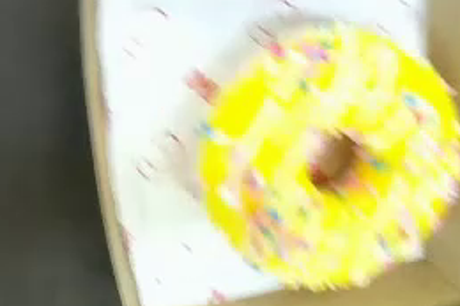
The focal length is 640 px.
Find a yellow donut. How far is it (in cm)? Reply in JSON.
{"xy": [329, 87], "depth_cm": 19.6}
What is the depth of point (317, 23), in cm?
21.7
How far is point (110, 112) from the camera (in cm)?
19.8
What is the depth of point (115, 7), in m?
0.186
